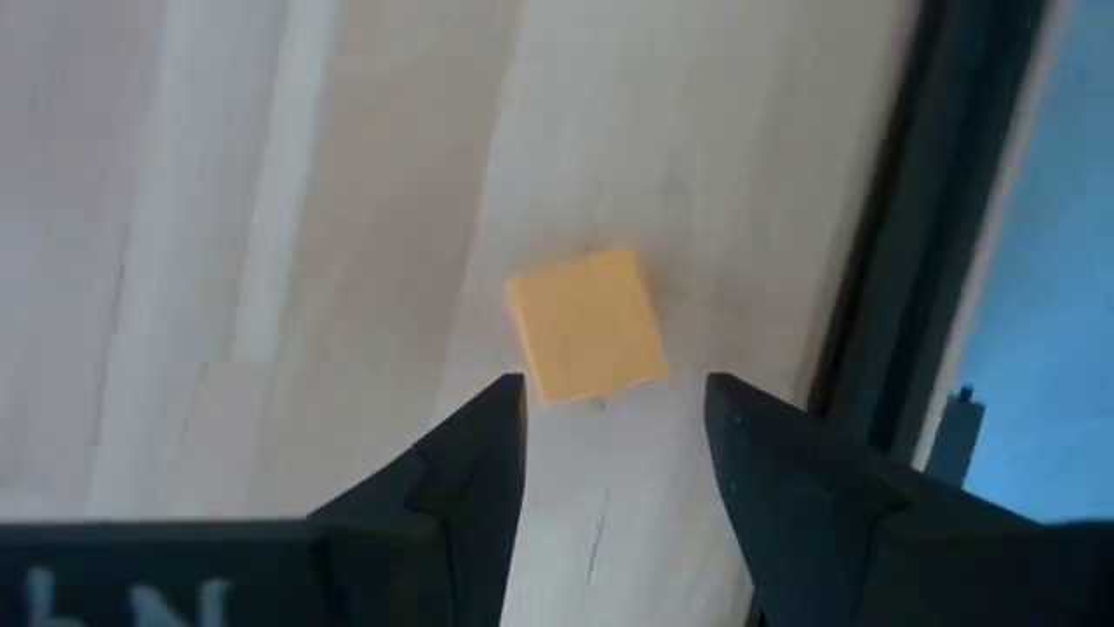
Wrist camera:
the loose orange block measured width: 1.2 in
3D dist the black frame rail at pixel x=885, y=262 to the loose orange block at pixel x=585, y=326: 3.1 in
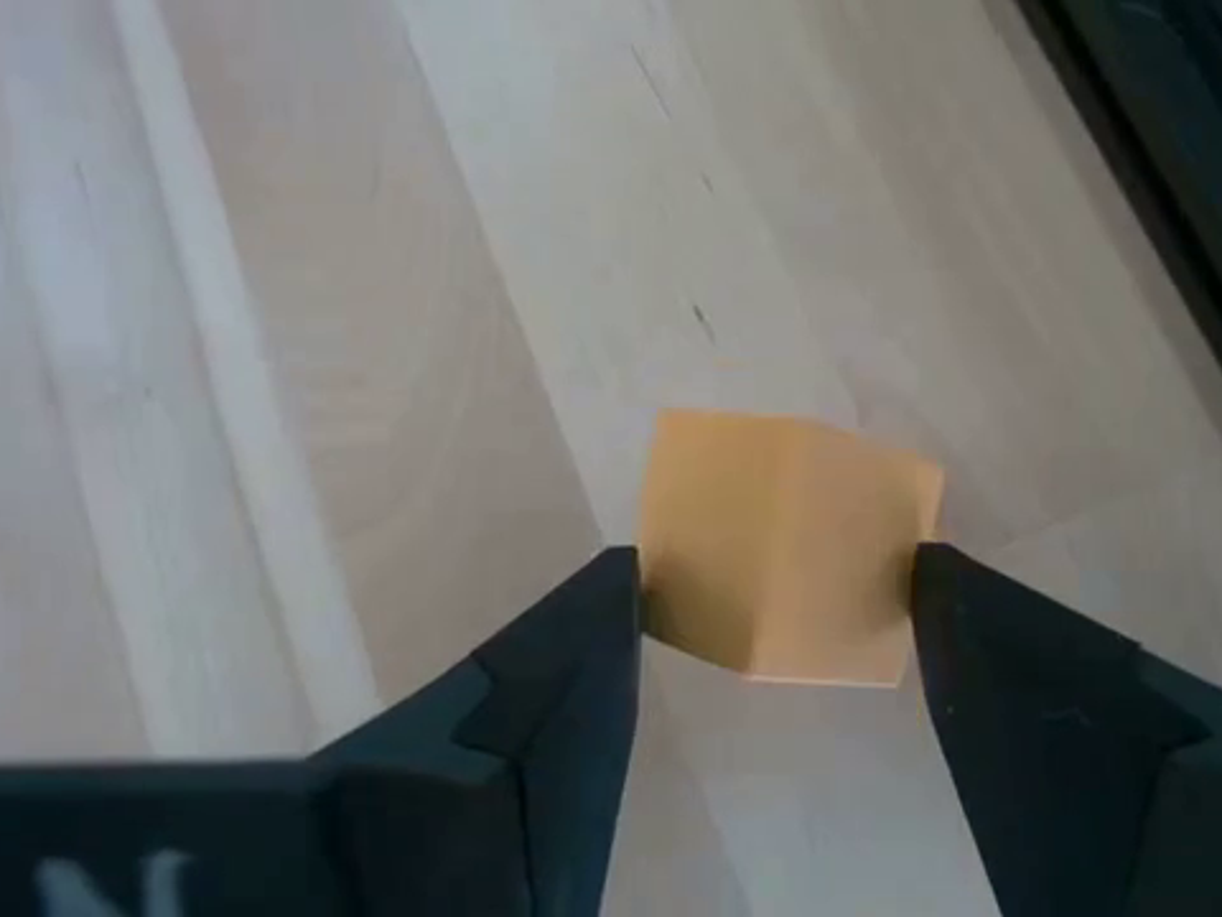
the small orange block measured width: 1.4 in
